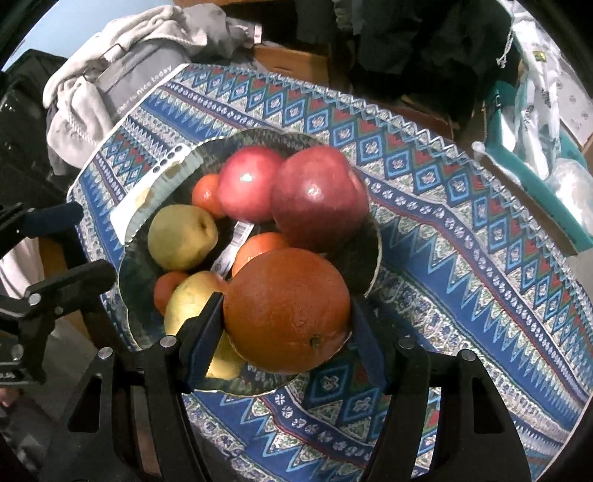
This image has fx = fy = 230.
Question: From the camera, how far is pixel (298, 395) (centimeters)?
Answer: 14.6

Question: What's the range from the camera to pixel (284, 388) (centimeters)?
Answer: 15.7

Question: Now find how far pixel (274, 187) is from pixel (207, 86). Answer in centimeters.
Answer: 30.7

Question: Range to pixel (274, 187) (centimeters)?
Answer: 15.5

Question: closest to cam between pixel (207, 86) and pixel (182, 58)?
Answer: pixel (207, 86)

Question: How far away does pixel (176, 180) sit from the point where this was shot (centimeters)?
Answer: 26.7

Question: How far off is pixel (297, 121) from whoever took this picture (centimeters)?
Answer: 25.6

